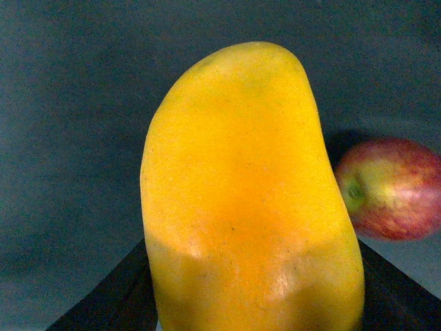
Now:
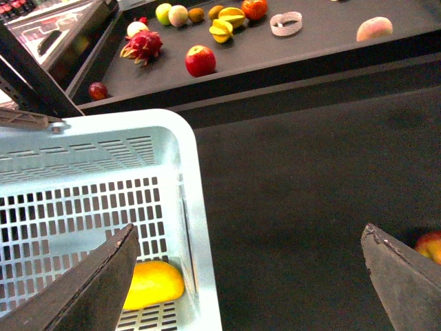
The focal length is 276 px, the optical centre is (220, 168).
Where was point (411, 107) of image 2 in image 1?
out of view
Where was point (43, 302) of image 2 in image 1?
on the gripper
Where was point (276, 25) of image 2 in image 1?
out of view
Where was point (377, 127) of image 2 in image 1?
out of view
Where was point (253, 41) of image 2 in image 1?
out of view
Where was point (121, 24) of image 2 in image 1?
out of view
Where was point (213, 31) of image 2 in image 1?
out of view
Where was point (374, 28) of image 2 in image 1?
out of view
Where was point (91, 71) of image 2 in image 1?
out of view
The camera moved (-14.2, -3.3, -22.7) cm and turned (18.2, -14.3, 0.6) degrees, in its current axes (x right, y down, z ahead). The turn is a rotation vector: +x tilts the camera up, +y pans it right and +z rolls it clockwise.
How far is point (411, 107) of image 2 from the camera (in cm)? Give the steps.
Match in image 1: out of view, so can't triangulate
Depth ~ 55.6 cm
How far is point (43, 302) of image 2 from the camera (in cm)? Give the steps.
Match in image 1: it moves with the camera, so can't triangulate
Depth ~ 6.2 cm
